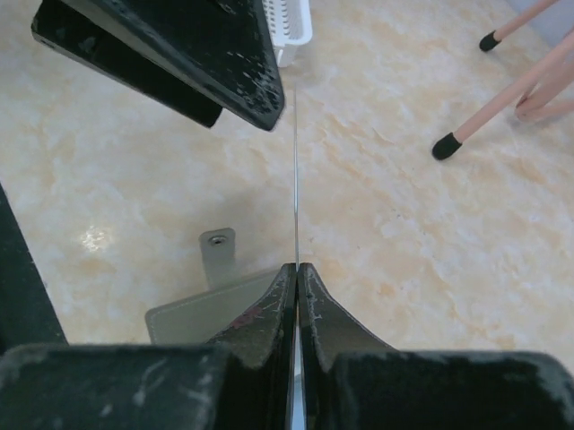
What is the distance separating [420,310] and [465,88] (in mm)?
298

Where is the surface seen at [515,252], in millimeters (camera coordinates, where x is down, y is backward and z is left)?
(36, -358, -219)

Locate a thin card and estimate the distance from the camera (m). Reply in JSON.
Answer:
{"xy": [296, 179], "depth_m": 0.329}

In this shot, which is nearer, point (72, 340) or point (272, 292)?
point (272, 292)

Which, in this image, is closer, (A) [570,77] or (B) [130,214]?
(B) [130,214]

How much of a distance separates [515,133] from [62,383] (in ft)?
1.686

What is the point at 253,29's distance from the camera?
118mm

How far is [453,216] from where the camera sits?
0.360 metres

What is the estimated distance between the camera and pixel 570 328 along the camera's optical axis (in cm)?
33.3

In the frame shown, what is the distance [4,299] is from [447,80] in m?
0.475

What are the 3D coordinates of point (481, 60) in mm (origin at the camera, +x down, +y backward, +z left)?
(-204, -496, -257)

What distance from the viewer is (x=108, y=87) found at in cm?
33.1

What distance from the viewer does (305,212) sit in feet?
1.054

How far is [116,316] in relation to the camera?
251 mm

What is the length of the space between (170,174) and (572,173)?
447 millimetres

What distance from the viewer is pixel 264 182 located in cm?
32.5

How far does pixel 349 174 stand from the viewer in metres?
0.352
